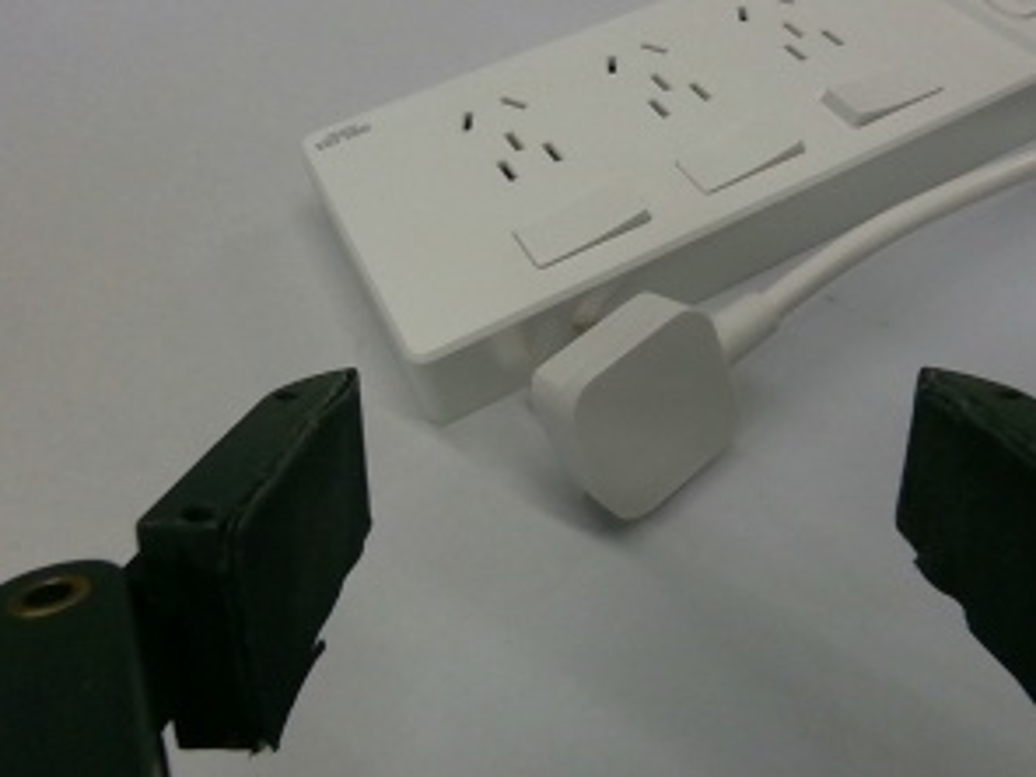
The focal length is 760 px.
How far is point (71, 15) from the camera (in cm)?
30.0
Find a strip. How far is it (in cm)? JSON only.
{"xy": [701, 138], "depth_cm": 19.1}
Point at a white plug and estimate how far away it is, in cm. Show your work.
Pixel: (635, 404)
Edge pixels: (569, 459), (718, 349)
Span in pixels = √((718 - 569)² + (459 - 349)²) = 185 px
True span ≈ 3.7 cm
Depth = focal length · true span / span in pixels = 760 · 3.7 / 185 = 15.2 cm
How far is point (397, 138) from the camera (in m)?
0.20
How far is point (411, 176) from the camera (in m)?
0.19
